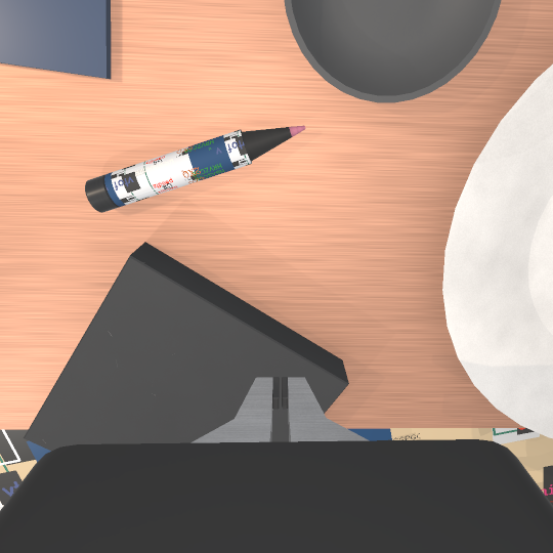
Query: Move the jaws to point at the spot at pixel (425, 280): how far each way? Use meters.
Result: Right 0.086 m; up 0.008 m.
Query: How far should the hand move laterally to line up with the marker at (183, 167)? Use meters.
Result: Left 0.046 m.
Query: How far in front of the end effector tip, along its axis, is the marker at (183, 167)? Use meters.
Result: Approx. 0.074 m.
